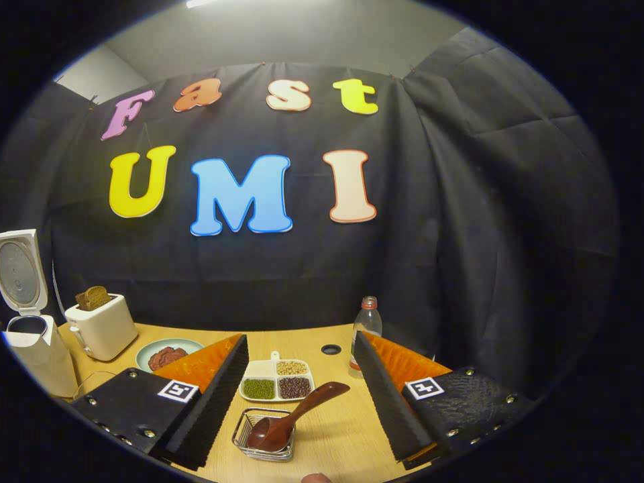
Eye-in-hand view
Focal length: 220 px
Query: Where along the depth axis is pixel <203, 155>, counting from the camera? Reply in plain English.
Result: 608mm or so.
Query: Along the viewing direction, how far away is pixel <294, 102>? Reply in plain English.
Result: Around 666mm.
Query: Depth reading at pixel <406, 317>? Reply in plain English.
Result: Around 683mm.
